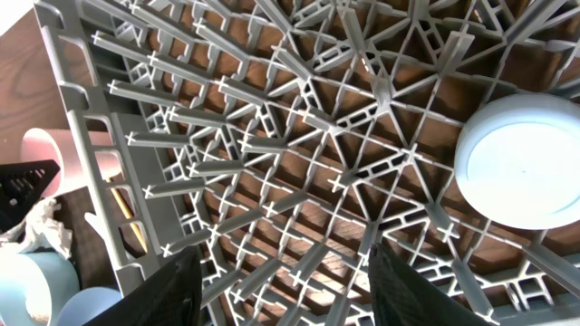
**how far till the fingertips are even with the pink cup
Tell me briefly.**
It's 23 cm.

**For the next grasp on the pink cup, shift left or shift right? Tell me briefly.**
I'm going with left.

